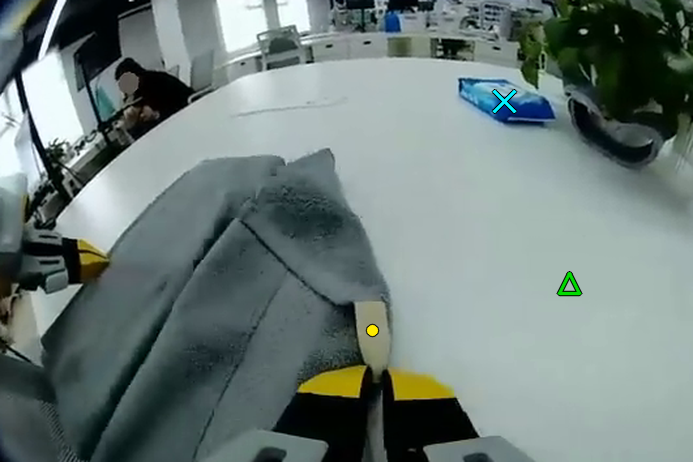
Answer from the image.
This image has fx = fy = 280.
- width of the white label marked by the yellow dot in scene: 14 millimeters
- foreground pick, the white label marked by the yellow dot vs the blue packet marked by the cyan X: the white label
